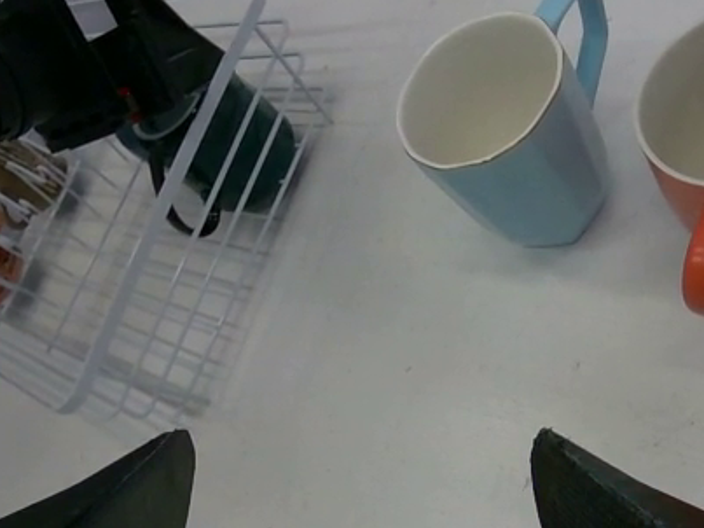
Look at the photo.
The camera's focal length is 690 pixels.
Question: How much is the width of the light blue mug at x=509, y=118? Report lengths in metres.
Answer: About 0.089 m

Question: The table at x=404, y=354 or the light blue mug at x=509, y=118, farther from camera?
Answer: The table

